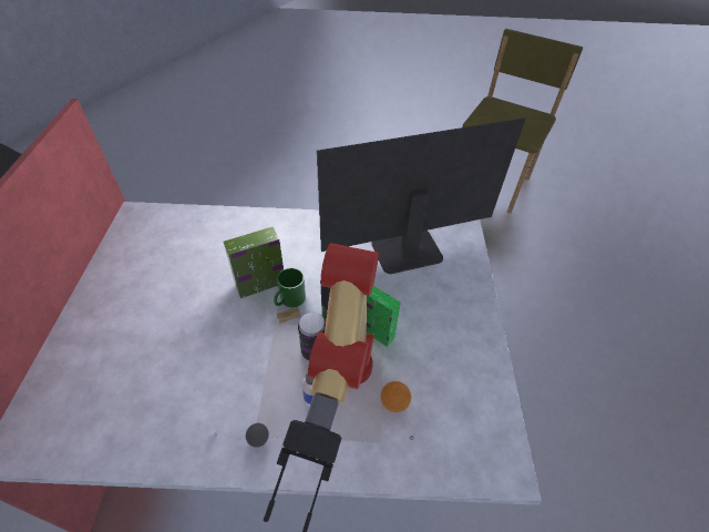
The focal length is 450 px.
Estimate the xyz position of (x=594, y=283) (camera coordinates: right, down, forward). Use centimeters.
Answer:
(127.6, 9.1, 238.6)

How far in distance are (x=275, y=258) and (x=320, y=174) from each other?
1.019 ft

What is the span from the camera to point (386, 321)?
1236 millimetres

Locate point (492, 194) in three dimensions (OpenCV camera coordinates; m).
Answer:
(0.456, -0.236, 1.482)

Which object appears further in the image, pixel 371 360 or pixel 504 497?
pixel 371 360

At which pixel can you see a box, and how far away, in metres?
(255, 261), 1.332 metres

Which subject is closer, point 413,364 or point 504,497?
point 504,497

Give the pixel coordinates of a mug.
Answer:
(293, 294)

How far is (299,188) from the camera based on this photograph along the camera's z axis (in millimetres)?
2834

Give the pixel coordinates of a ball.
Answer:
[257, 435]

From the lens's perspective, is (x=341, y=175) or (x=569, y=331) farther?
(x=569, y=331)

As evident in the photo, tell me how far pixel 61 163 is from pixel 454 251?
1.280 m

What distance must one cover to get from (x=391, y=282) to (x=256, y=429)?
2.079 feet

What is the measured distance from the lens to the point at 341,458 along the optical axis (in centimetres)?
111.0

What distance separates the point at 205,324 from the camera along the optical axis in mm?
1356

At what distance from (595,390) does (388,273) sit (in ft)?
3.897

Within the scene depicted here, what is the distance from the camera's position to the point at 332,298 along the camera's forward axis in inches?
32.24

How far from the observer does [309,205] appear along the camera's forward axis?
8.966ft

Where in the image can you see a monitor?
[412,190]

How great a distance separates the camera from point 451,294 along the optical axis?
1.455 metres

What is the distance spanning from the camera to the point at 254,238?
1312mm
